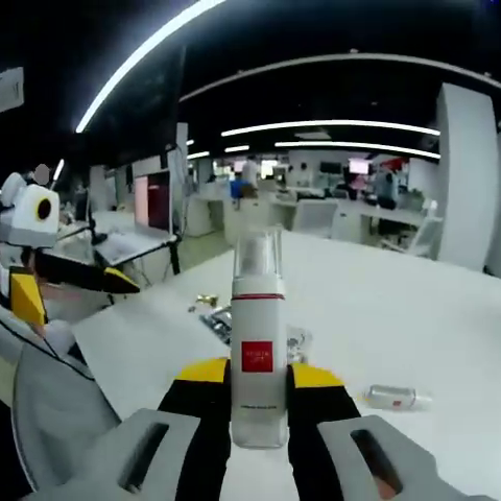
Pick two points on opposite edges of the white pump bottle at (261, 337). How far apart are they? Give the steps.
Real size ≈ 2.7 cm
Endpoints: (231, 337), (287, 337)
Apparent size = 287 − 231 = 56 px
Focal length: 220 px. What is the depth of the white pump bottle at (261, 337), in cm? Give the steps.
Distance = focal length × real size / apparent size = 220 × 2.7 / 56 = 10.6 cm
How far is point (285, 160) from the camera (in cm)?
528.8
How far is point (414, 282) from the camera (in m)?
0.673
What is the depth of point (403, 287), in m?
0.643
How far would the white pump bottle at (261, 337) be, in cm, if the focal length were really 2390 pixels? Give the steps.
Distance = focal length × real size / apparent size = 2390 × 2.7 / 56 = 115.2 cm
